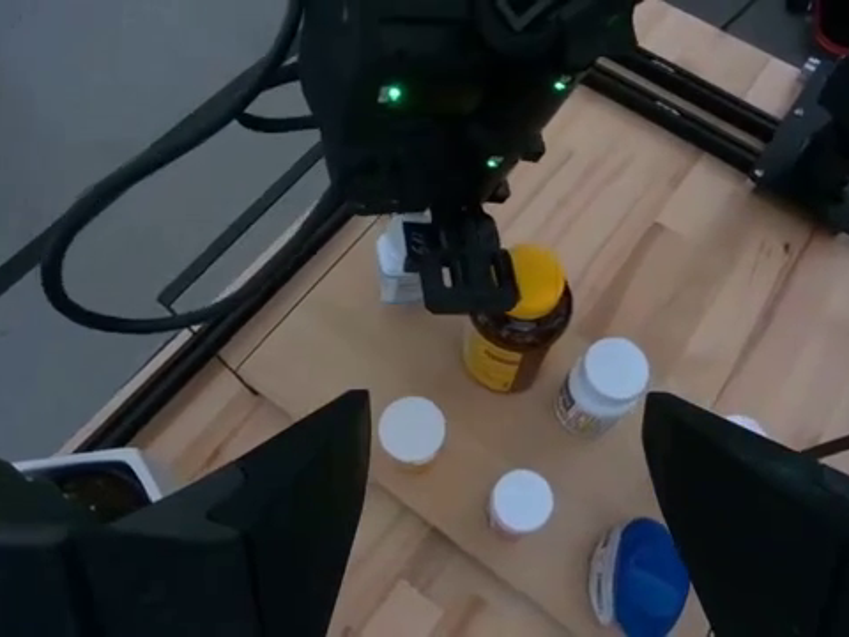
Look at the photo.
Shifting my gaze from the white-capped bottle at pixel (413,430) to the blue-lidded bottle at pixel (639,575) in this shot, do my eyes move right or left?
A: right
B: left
A
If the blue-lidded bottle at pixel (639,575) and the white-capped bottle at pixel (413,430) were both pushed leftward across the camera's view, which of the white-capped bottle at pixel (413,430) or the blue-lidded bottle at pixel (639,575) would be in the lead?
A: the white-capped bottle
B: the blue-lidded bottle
A
